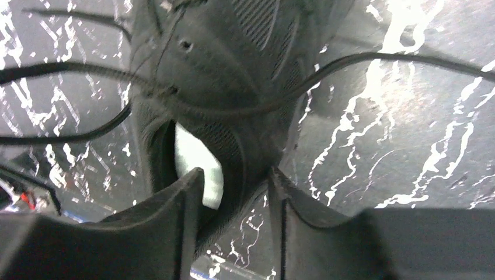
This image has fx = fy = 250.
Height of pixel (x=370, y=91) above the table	0.0 centimetres
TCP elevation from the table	6.6 centimetres
